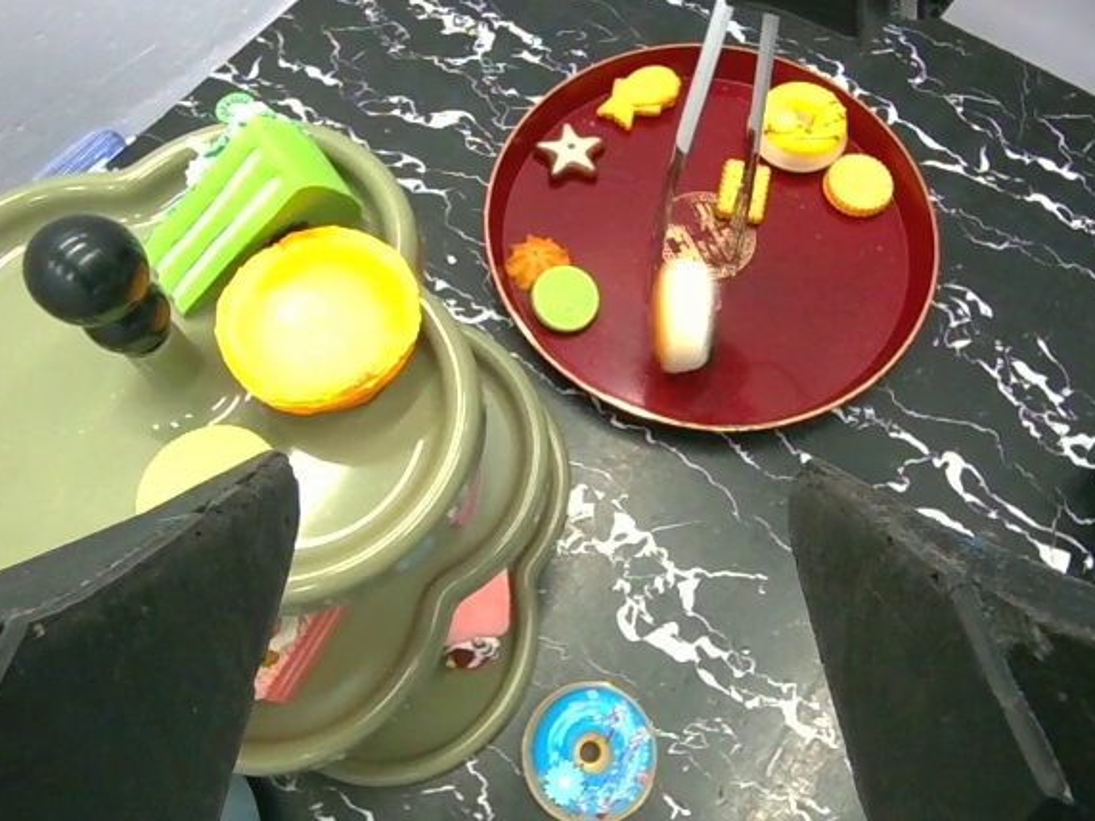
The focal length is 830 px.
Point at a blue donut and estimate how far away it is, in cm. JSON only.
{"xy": [588, 735], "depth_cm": 43.0}
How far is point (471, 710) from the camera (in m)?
0.450
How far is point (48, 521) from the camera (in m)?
0.252
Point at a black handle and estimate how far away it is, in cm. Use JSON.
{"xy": [87, 270], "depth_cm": 20.6}
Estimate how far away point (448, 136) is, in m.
0.614
